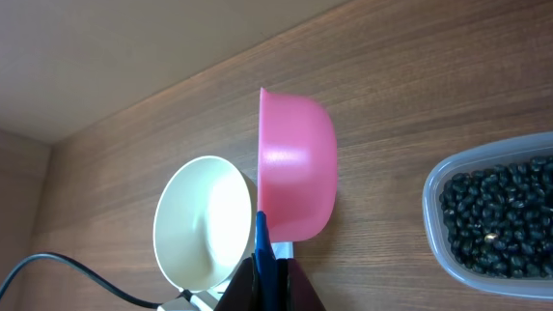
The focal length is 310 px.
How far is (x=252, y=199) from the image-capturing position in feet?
1.164

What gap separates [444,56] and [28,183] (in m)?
1.061

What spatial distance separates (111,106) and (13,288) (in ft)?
1.815

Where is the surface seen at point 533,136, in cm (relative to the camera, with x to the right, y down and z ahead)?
(20.7, -1.5, 25.4)

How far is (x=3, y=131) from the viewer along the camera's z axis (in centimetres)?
84.8

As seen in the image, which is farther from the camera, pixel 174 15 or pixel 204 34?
pixel 204 34

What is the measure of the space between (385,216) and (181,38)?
44.3 cm

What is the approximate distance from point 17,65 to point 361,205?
68.5cm

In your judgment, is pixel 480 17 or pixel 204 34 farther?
pixel 204 34

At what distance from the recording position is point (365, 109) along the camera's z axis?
41.9cm

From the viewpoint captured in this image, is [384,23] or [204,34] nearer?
[384,23]

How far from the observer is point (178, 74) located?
64.6cm

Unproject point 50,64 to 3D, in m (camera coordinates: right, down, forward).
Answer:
(-0.439, -0.177, 0.597)

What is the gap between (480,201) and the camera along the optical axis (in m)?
0.280

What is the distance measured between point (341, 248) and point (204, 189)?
0.209 m

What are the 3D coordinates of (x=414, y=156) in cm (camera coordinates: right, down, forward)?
(16.2, 0.2, 36.9)

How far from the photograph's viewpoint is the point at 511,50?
34.4 cm

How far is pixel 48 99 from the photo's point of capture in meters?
0.714

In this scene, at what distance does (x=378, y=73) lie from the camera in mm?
423

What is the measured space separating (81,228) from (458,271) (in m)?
0.776

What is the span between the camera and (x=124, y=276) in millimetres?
593

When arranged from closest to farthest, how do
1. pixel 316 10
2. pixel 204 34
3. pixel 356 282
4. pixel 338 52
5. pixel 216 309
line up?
pixel 216 309 < pixel 356 282 < pixel 338 52 < pixel 316 10 < pixel 204 34

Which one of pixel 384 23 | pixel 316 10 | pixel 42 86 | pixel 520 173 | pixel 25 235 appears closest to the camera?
pixel 520 173
